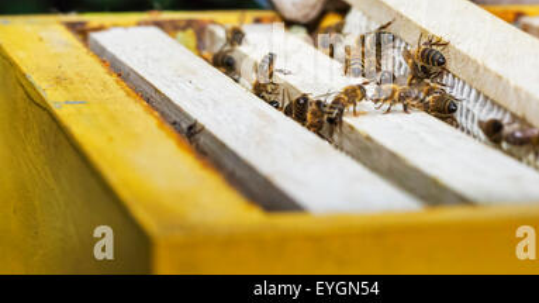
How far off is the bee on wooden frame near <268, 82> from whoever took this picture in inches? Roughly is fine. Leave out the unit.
17
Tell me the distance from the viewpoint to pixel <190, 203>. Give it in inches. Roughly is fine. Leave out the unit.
13
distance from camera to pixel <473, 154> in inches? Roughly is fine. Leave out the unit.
14
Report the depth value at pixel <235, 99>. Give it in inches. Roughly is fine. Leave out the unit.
16
